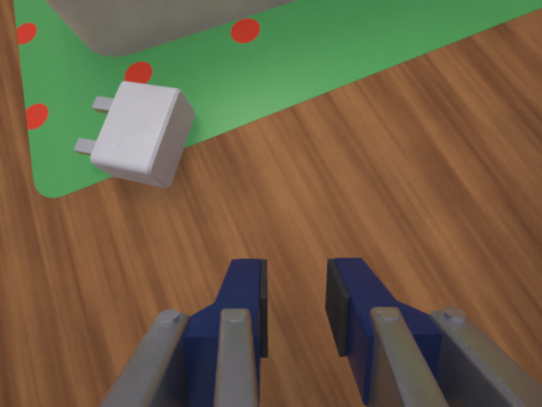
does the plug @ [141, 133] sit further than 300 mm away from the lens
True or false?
false
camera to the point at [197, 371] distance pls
76 mm
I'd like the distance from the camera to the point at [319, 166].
146 mm
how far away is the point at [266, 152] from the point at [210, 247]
48 mm
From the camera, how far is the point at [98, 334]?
141 mm
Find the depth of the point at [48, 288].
150 mm
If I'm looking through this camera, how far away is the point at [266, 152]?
152 mm
